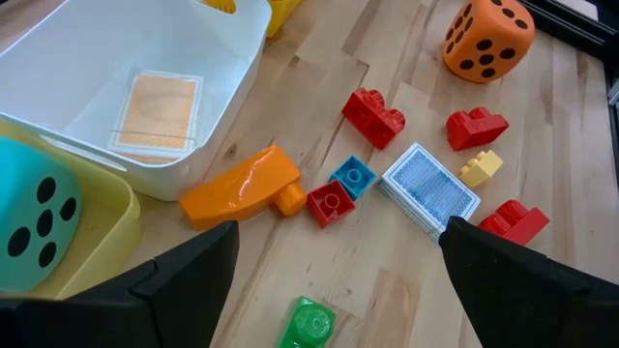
Is the teal die @ 35,227 leftwards compared to the claw? (Y/N) Y
In the direction the gripper is pointing, how far off is the green block @ 309,324 (cm)? 7.3 centimeters
gripper to the orange card @ 159,110: go left or go right? left
Say whether I should move up or down, in my camera's view, to point at the orange card @ 159,110. up
The green block @ 309,324: left or right of the hand? left
Please tell me how far I should go up or down in the tool frame to center on the green block @ 309,324. (in cm) 11.6 centimeters down
